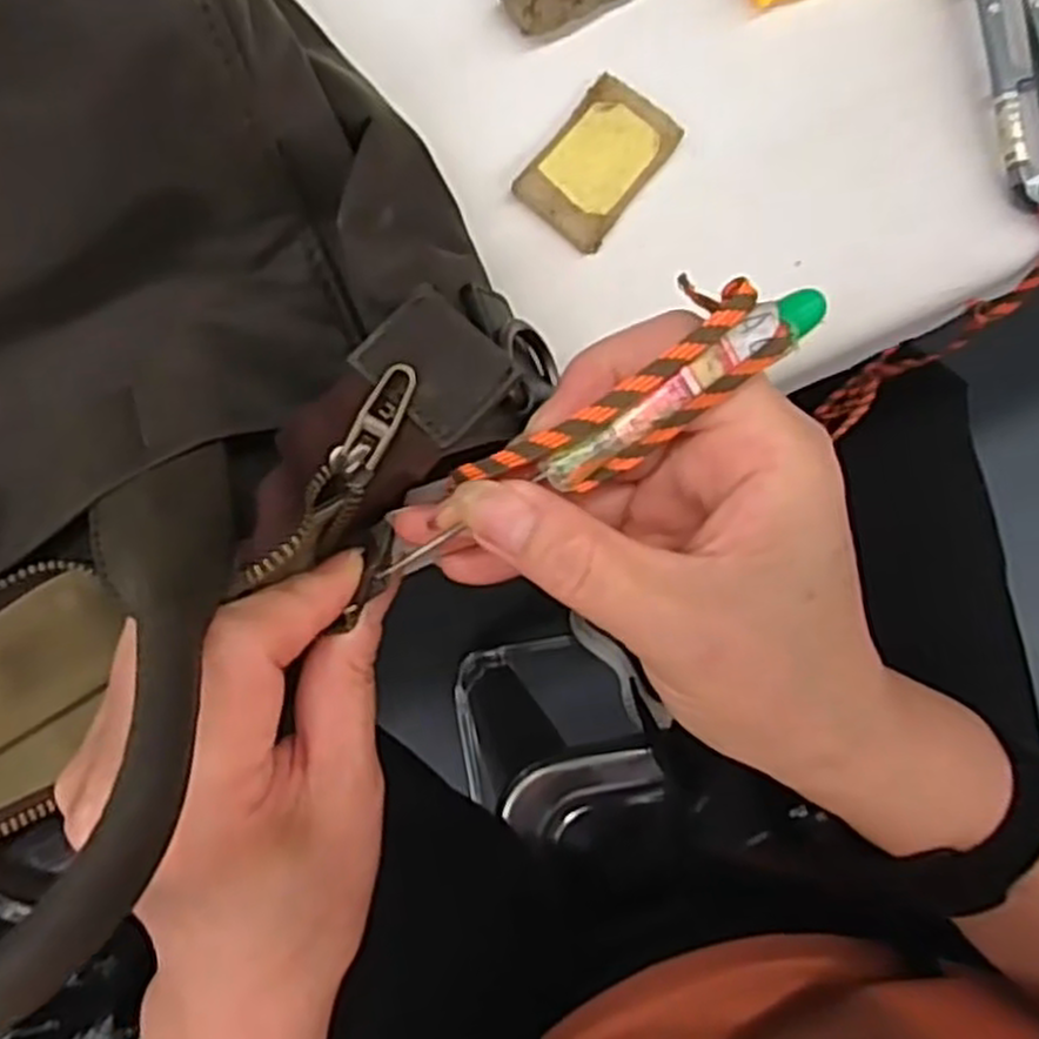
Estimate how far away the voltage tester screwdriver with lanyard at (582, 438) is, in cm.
20.6
